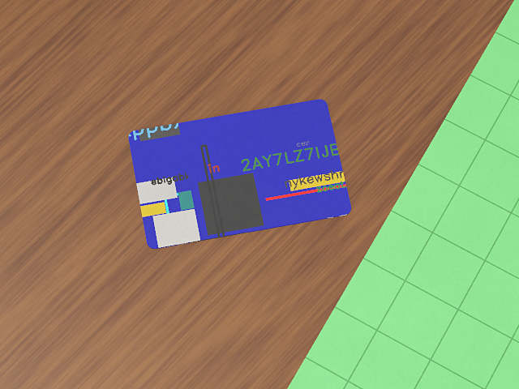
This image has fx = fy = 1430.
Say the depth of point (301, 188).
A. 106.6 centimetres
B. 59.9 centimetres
B
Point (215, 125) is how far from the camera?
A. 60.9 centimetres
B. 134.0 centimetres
A
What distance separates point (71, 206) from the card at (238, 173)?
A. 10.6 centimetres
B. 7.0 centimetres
B
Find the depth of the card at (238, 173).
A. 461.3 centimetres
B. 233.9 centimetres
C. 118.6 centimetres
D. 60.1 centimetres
D
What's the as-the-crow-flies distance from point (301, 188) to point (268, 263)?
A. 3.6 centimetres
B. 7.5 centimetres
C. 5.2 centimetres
A
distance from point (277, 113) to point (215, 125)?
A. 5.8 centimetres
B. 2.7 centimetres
B
